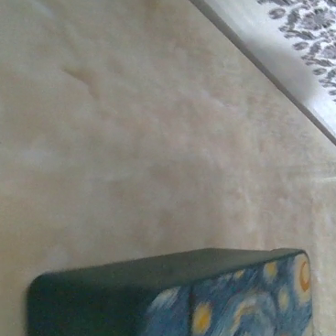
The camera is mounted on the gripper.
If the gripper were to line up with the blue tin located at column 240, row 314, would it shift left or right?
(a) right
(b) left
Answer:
(a)
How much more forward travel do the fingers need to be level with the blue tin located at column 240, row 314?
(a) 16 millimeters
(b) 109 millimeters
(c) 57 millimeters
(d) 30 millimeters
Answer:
(c)
